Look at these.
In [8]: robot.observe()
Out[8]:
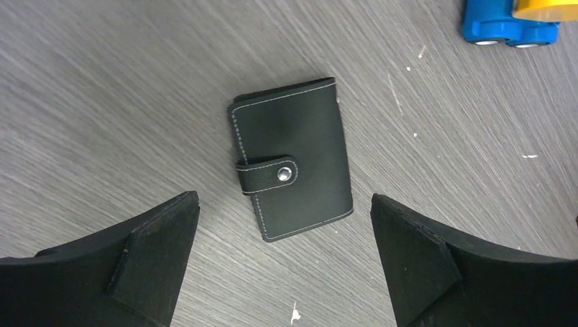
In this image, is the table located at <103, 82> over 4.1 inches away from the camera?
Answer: Yes
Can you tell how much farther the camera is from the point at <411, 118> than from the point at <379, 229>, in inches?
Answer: The point at <411, 118> is farther by 4.4 inches.
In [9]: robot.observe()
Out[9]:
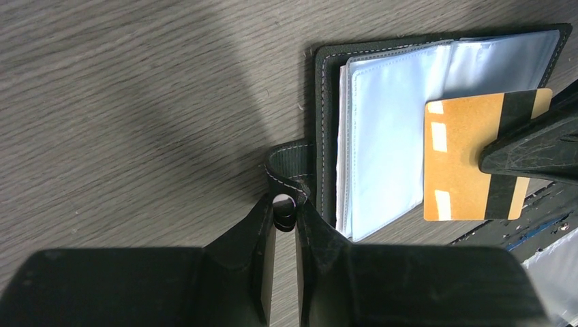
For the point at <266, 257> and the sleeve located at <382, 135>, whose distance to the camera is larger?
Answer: The sleeve located at <382, 135> sits farther back.
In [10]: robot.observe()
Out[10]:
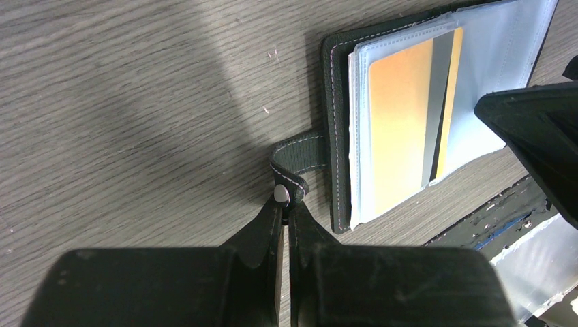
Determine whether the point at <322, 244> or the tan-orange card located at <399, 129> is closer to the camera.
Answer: It looks like the point at <322, 244> is nearer.
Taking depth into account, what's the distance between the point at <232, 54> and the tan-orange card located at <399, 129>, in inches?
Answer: About 3.4 inches, straight-line.
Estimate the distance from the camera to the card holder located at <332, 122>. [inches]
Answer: About 5.1 inches.
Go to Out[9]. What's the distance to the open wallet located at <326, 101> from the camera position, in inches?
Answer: Looks like 5.0 inches.
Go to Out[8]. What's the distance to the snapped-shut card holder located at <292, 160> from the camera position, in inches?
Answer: About 7.9 inches from the camera.
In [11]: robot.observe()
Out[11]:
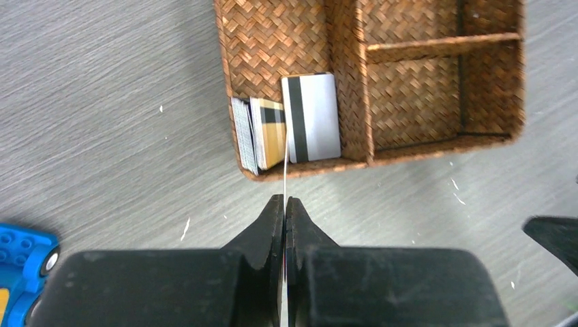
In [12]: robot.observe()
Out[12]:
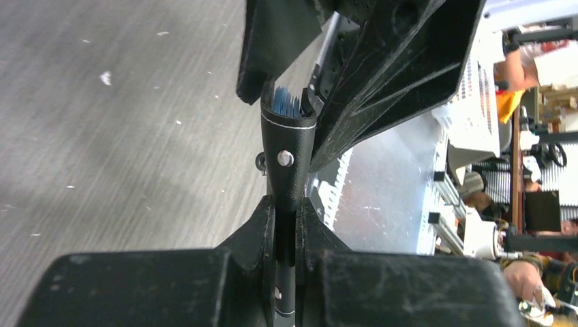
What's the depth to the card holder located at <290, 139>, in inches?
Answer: The depth is 4.3 inches.
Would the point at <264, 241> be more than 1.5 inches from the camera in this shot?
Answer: Yes
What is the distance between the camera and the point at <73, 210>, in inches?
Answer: Looks like 7.9 inches.
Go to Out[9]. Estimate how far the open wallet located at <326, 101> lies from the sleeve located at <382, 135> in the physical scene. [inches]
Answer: Straight line: 1.4 inches.
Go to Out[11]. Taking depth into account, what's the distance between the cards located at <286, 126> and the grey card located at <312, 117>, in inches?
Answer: Estimated: 1.1 inches.
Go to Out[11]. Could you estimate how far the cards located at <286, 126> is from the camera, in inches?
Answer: I'd estimate 11.7 inches.
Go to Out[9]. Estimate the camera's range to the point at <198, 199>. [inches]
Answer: Approximately 5.3 inches.
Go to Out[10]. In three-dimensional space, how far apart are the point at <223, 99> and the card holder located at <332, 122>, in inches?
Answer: It's about 1.9 inches.
